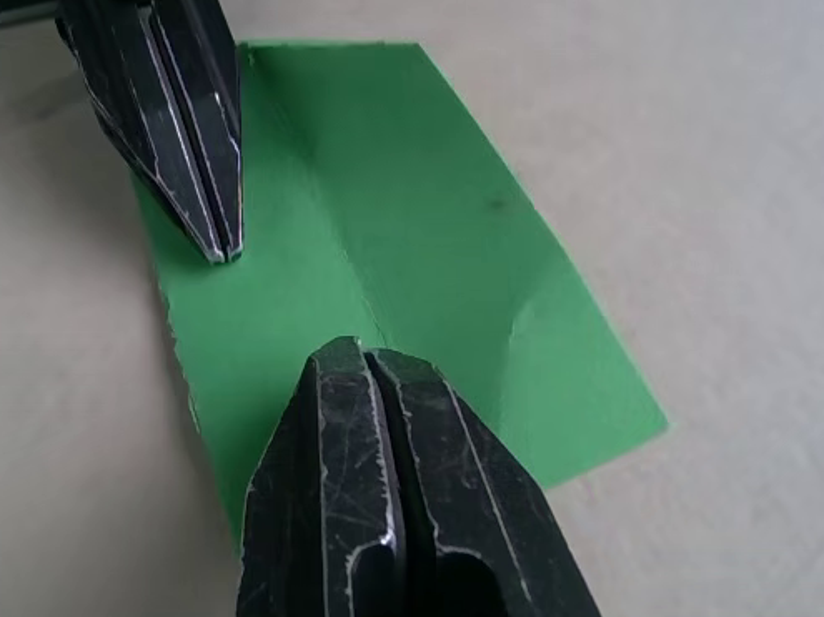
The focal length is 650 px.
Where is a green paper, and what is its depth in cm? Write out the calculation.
Position in the image: (393, 235)
Edges: (175, 340), (540, 218)
Size in pixels = √((540 - 175)² + (340 - 218)²) = 385 px
Actual size ≈ 7.3 cm
Depth = focal length × actual size / size in pixels = 650 × 7.3 / 385 = 12.3 cm
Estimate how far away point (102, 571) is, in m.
0.107
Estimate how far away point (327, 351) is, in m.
0.091
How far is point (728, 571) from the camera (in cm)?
9.2
